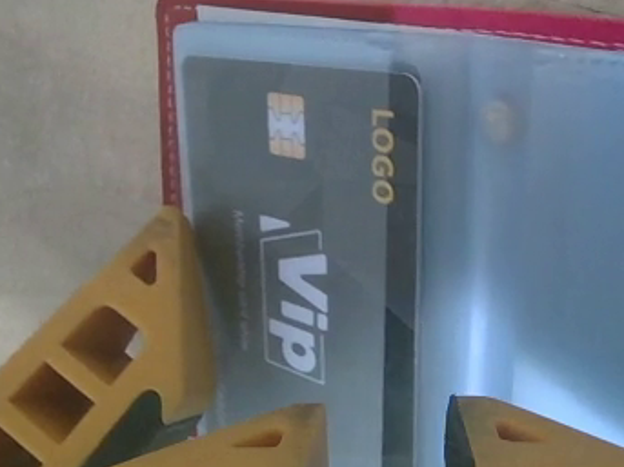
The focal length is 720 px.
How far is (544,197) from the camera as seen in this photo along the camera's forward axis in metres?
0.099

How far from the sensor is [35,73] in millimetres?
201

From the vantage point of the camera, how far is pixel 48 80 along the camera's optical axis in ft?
0.647

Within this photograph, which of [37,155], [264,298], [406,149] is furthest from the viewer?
[37,155]

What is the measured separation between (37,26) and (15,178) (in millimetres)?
53

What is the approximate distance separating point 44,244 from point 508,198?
0.163 metres

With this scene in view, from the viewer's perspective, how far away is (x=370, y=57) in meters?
0.109

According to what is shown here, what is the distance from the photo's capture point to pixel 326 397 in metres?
0.136

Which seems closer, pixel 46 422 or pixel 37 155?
pixel 46 422

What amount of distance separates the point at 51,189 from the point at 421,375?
134mm

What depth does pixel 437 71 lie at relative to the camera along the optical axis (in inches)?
4.09

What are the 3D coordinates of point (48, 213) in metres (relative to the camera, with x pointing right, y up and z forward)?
(-0.076, 0.006, 0.218)

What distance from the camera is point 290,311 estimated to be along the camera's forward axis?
135mm

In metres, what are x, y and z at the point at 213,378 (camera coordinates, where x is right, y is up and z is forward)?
(-0.018, -0.026, 0.137)

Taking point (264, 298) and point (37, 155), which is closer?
point (264, 298)

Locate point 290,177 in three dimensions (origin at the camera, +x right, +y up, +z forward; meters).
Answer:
(-0.004, 0.010, 0.127)

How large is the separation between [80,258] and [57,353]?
95mm

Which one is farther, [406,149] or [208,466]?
[406,149]

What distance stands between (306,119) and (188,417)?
54 mm

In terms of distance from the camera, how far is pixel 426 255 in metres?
0.115

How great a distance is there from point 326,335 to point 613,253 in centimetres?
5.5

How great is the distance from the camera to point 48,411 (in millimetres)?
120

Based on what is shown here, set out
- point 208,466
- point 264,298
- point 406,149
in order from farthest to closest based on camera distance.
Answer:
point 264,298 > point 406,149 > point 208,466
